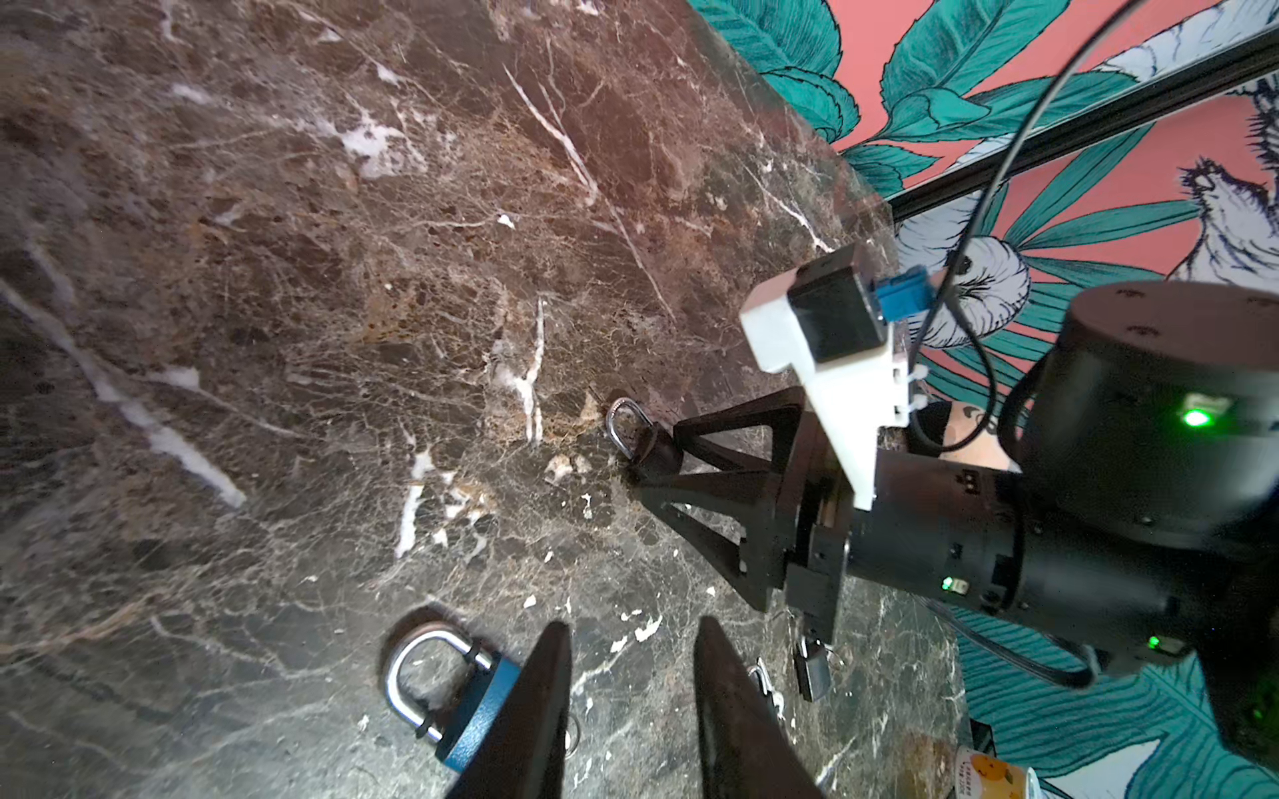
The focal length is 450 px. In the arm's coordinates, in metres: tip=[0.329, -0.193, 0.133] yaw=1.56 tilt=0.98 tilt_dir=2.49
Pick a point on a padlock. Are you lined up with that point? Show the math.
Padlock: pixel (490, 684)
Going straight down, the gripper lands at: (419, 584)
Error right in the image ≈ 0.026 m
Error up in the image ≈ -0.035 m
Image right, in the arm's axes = (cos(yaw), sin(yaw)) = (cos(1.56), sin(1.56)) = (0.011, 1.000)
Image up, in the arm's axes = (-sin(yaw), cos(yaw)) = (-1.000, 0.011)
Move = error right × image right + error up × image up = 0.026 × (0.011, 1.000) + (-0.035) × (-1.000, 0.011) = (0.035, 0.026) m
Target = tip + move = (0.329, -0.193) + (0.035, 0.026) = (0.364, -0.167) m
Length of the move = √(0.035² + 0.026²) = 0.044 m
Lined up (within 0.02 m)? 0.044 ≥ 0.02, so no
